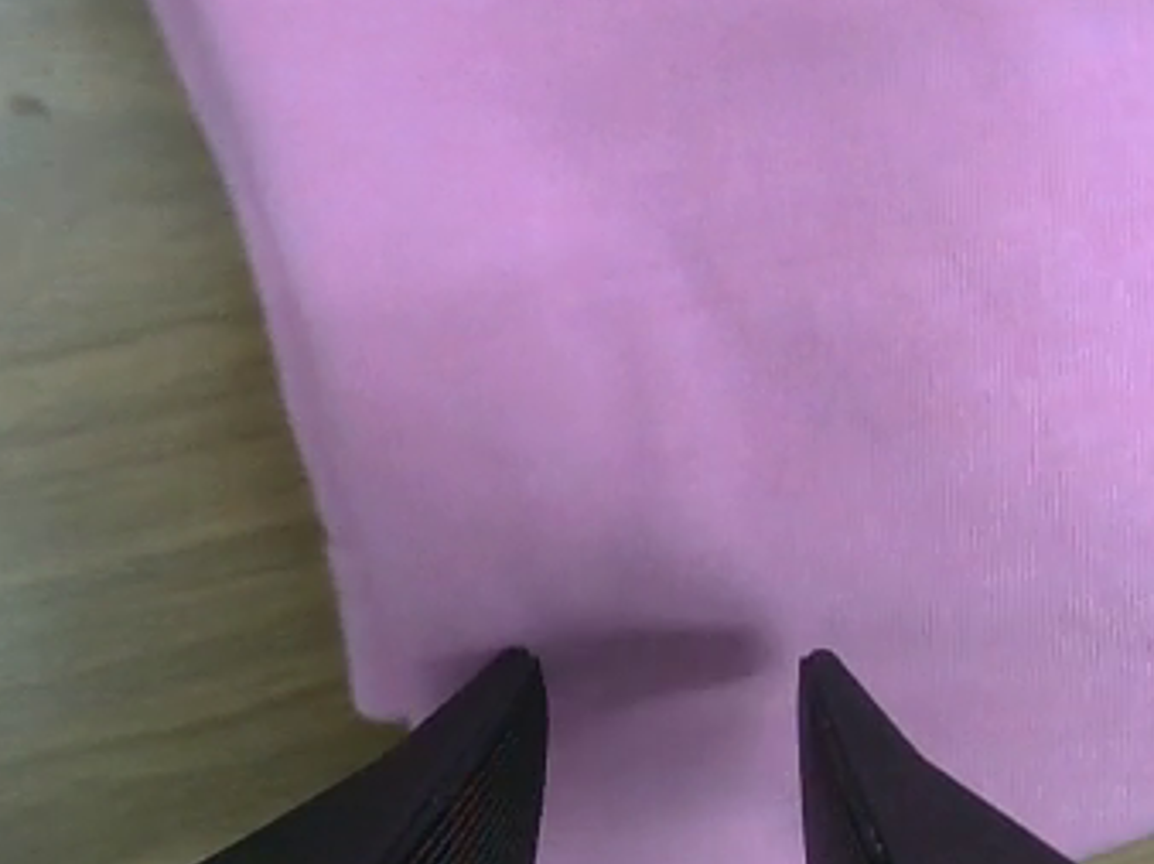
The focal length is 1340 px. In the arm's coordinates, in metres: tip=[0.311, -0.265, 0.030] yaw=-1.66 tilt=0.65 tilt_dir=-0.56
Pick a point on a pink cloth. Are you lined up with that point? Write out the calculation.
Pink cloth: pixel (1101, 206)
Where the gripper would land if lowered vertically: (634, 619)
Gap right in the picture ≈ 0.058 m
Gap up in the picture ≈ 0.046 m
Picture right, in the arm's axes = (cos(yaw), sin(yaw)) = (cos(-1.66), sin(-1.66)) = (-0.089, -0.996)
Picture up, in the arm's axes = (-sin(yaw), cos(yaw)) = (0.996, -0.089)
Move = gap right × picture right + gap up × picture up = 0.058 × (-0.089, -0.996) + 0.046 × (0.996, -0.089) = (0.041, -0.062) m
Goal = tip + move = (0.311, -0.265) + (0.041, -0.062) = (0.352, -0.327) m
Length of the move = √(0.041² + (-0.062)²) = 0.074 m
Lined up (within 0.02 m)? 0.074 ≥ 0.02, so no
